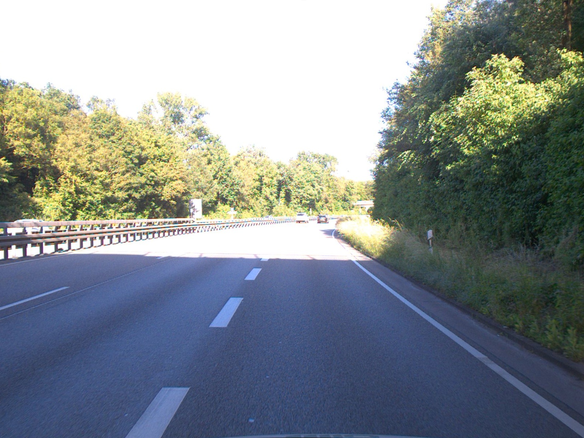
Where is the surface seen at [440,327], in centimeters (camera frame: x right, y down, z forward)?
(209, 146, 827)

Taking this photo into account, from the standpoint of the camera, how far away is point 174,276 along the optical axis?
14504 mm

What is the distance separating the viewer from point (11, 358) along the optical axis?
250 inches

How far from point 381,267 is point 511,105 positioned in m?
5.95

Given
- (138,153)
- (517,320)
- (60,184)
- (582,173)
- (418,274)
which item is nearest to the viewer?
(517,320)

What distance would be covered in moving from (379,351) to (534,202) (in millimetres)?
11889

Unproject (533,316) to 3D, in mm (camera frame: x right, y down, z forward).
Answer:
(3186, 1224, 7739)

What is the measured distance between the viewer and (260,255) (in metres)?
22.3

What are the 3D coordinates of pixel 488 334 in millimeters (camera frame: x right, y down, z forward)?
(2623, 1468, 7839)

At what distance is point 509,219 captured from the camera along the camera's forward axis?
18075 mm

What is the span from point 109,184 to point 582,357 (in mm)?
75580

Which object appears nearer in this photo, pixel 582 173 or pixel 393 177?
pixel 582 173

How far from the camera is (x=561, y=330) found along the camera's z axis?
7158 mm

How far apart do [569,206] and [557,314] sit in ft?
22.1

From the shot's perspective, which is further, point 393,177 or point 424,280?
point 393,177

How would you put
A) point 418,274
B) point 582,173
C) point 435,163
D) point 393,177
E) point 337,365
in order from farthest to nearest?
point 393,177 > point 435,163 > point 418,274 > point 582,173 > point 337,365

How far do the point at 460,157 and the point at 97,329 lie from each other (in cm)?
1693

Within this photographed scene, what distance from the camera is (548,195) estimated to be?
1550 centimetres

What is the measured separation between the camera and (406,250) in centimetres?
1527

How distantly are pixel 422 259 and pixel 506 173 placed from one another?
16.6ft

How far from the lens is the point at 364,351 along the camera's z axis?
677 cm

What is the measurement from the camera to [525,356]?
6.61 m
